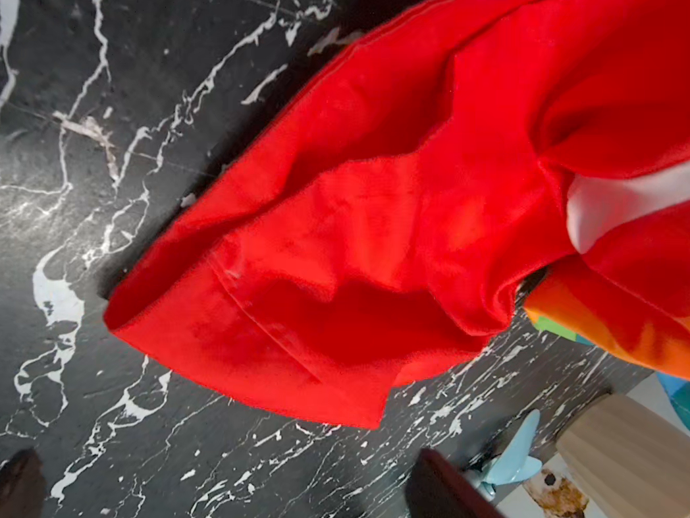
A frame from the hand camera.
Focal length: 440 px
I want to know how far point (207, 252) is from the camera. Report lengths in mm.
Approx. 155 mm.
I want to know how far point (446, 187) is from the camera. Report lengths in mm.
Approx. 208 mm.
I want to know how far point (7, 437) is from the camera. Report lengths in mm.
Approx. 163 mm.
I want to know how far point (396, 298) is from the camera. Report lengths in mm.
Approx. 233 mm.
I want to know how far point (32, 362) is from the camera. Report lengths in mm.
Approx. 149 mm.
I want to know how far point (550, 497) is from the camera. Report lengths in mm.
Approx. 805 mm.
